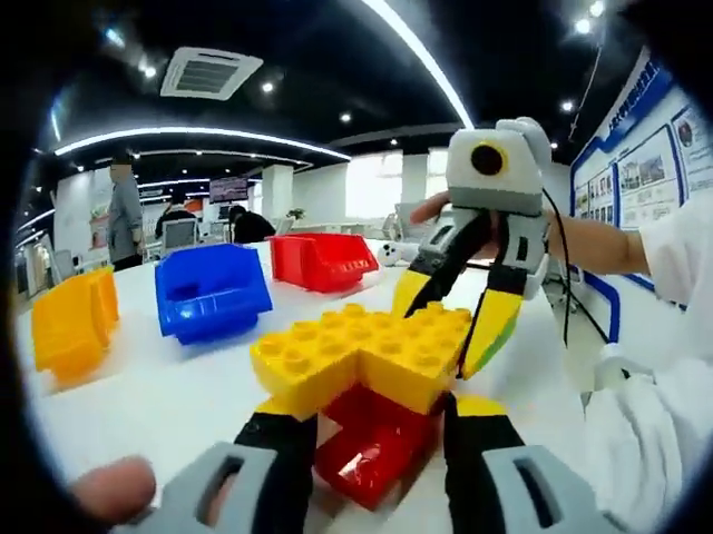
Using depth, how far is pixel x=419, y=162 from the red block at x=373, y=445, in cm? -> Roughly 510cm.
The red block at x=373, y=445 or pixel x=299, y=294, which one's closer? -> The red block at x=373, y=445, it seems.
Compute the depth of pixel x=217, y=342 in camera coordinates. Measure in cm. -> Roughly 18cm from the viewpoint.
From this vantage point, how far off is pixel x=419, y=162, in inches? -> Approximately 171in.
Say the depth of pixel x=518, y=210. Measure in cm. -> Close to 14cm.
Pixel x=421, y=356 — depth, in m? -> It's about 0.08m away.
